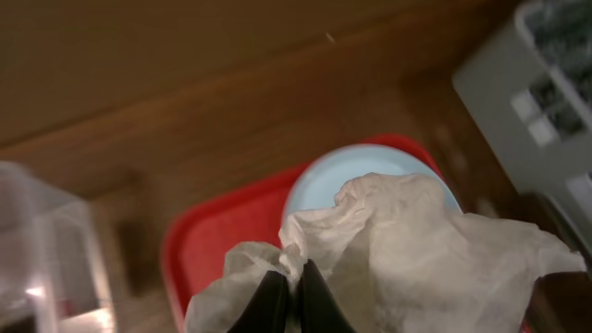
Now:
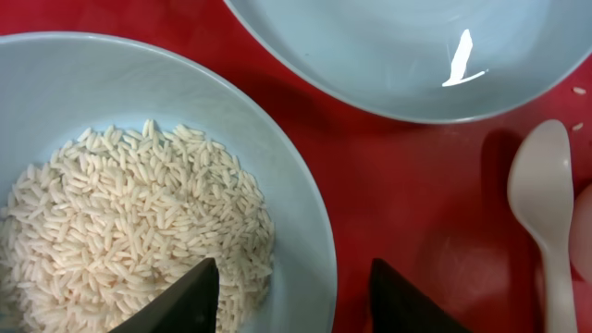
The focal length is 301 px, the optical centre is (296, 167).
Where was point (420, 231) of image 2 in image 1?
out of view
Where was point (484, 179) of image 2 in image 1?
out of view
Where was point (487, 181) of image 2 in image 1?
out of view
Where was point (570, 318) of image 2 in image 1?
out of view
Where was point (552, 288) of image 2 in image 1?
out of view
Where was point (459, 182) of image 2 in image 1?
out of view
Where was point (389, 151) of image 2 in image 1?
out of view
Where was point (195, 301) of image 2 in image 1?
on the gripper
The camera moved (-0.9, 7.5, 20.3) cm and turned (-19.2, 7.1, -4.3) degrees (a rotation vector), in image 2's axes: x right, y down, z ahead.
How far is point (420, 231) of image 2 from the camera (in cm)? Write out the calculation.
In image 1: out of view, so can't triangulate
Estimated depth ≈ 13.2 cm
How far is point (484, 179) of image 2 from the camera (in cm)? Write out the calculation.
In image 1: out of view, so can't triangulate
Estimated depth ≈ 13.6 cm
